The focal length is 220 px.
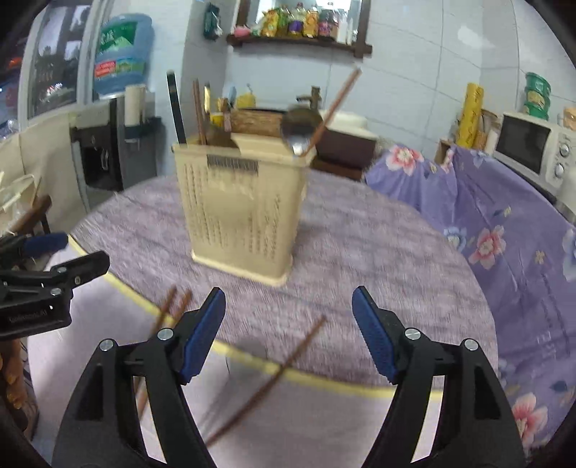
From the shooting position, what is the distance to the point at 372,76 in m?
0.88

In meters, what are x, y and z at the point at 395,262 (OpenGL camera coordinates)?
(0.172, -0.048, -0.326)

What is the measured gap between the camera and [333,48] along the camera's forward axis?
0.82m

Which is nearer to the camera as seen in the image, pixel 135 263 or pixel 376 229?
pixel 135 263

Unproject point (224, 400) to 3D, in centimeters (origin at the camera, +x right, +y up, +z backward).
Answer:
(-5.5, -14.5, -14.3)

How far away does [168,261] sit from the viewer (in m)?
0.27

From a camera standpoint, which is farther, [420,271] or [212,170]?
[420,271]

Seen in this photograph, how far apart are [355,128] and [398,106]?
0.57 meters

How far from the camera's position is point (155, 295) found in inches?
8.77

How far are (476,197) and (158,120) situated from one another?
1.35 meters

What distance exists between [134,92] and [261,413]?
0.97 meters

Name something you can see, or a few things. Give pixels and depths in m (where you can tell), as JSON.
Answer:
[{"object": "water dispenser", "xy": [119, 144]}, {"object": "beige perforated utensil basket", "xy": [245, 212], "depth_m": 0.217}, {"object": "yellow strip", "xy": [324, 382], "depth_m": 0.170}, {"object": "microwave", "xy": [533, 144]}, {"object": "purple floral cloth", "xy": [504, 223]}, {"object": "metal ladle", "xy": [301, 126], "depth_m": 0.209}]

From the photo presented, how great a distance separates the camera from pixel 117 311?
7.41 inches

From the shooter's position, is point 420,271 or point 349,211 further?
point 349,211

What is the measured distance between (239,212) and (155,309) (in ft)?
0.49

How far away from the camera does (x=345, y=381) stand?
0.560 ft

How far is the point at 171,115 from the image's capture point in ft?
2.63

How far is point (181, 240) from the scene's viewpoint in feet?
1.02
